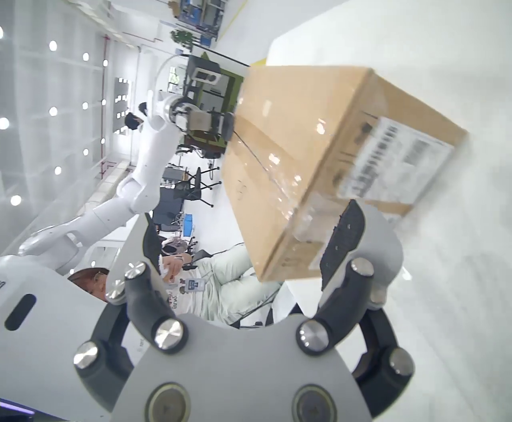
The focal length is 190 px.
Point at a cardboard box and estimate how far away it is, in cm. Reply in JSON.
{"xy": [321, 136], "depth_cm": 15.8}
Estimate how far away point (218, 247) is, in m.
2.831
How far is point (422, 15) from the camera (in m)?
0.210
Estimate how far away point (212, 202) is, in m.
3.483
